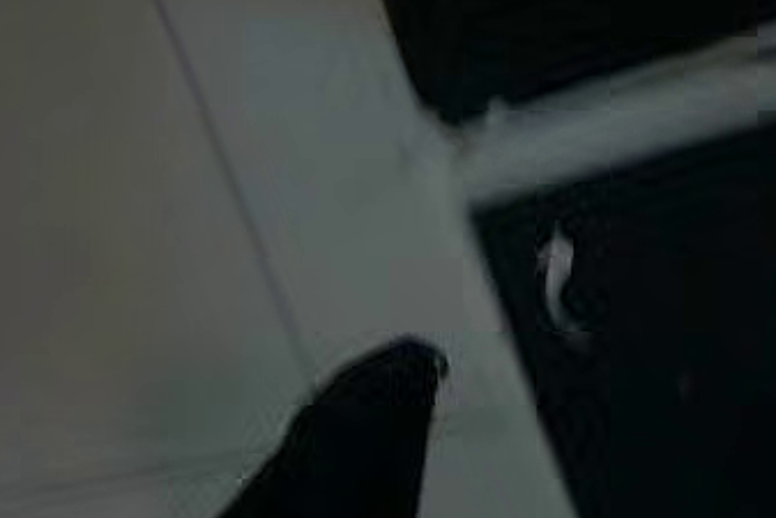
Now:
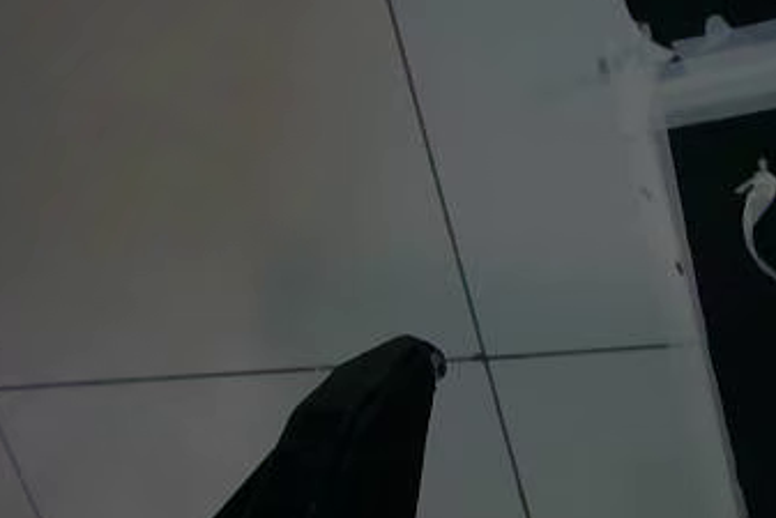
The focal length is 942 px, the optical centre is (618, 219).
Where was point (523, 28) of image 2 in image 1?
[326, 127]
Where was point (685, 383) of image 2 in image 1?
[525, 453]
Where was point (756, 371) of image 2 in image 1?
[588, 433]
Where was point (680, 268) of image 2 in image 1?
[502, 338]
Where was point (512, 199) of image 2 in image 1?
[338, 291]
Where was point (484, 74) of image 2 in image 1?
[297, 174]
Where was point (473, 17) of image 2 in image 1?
[279, 121]
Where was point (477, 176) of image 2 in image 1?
[303, 272]
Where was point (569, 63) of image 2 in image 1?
[372, 155]
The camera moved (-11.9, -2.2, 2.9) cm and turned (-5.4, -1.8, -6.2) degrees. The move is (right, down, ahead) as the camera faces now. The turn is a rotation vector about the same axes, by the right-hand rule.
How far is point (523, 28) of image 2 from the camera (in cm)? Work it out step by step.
Match in image 1: (326, 127)
Lens distortion: small
Corrected for the turn = (326, 127) rotated by (5.4, 1.8, 6.2) degrees = (370, 8)
Disparity in x = 370 - 523 = -153 px
Pixels from centre = 370 - 618 = -248 px
Depth = (focal length × move right - pixels from centre × move ahead) / disparity = (942 × (-11.9) - (-248) × 2.9) / (-153) = (-11209.8 - (-719.2)) / (-153) = -10490.6 / (-153) = 68.6 cm
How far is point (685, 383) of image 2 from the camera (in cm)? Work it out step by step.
Match in image 1: (525, 453)
Lens distortion: small
Corrected for the turn = (525, 453) rotated by (5.4, 1.8, 6.2) degrees = (537, 351)
Disparity in x = 537 - 685 = -148 px
Pixels from centre = 537 - 618 = -81 px
Depth = (focal length × move right - pixels from centre × move ahead) / disparity = (942 × (-11.9) - (-81) × 2.9) / (-148) = (-11209.8 - (-234.9)) / (-148) = -10974.9 / (-148) = 74.2 cm
